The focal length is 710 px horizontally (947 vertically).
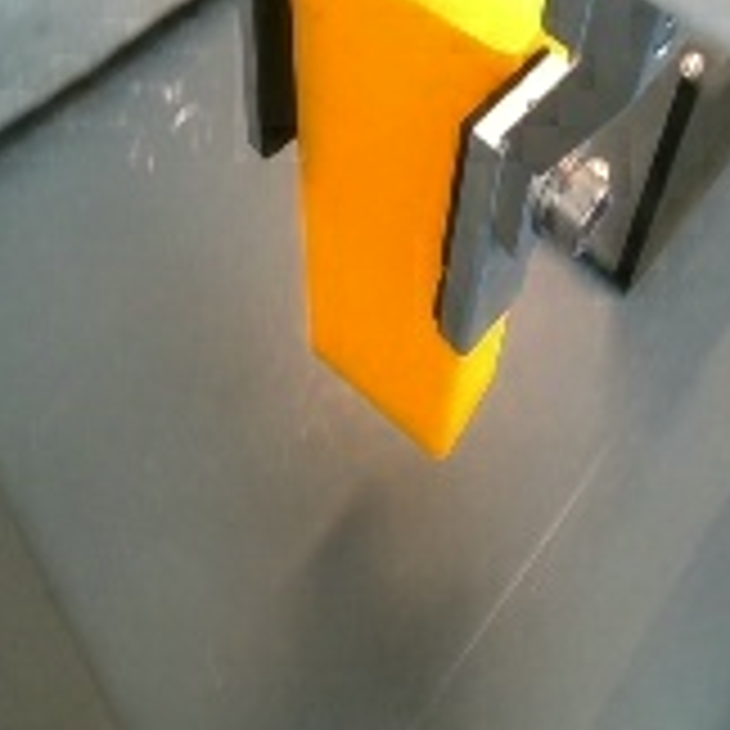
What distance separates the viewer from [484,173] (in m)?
0.110

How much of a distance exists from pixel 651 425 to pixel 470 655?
9.1 cm

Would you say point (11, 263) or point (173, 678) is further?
point (11, 263)

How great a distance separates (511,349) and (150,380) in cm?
13.2

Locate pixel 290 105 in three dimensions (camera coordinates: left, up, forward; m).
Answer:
(0.016, 0.042, 0.151)

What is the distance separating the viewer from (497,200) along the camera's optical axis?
113 mm

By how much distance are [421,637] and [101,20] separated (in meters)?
0.250

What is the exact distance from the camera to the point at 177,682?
0.206m

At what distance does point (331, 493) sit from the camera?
0.769ft

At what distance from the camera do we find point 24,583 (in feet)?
0.669

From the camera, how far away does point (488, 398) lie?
0.826ft

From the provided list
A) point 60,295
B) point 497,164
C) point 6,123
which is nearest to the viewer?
point 497,164

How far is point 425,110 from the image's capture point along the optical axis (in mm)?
128

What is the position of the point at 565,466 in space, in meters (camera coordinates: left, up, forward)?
(-0.067, -0.025, 0.241)

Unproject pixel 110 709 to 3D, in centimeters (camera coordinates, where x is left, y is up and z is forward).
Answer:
(7.4, -7.5, 20.2)

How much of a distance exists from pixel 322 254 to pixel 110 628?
0.112 meters

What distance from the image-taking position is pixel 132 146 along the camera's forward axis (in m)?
0.307

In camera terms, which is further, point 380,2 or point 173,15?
point 173,15

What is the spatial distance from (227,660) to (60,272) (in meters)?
0.139

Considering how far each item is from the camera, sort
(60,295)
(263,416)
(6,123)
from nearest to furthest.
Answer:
(263,416)
(60,295)
(6,123)

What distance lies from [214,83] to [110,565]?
0.596 feet

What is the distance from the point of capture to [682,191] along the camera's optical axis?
0.264 metres

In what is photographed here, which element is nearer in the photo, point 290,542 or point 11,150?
point 290,542
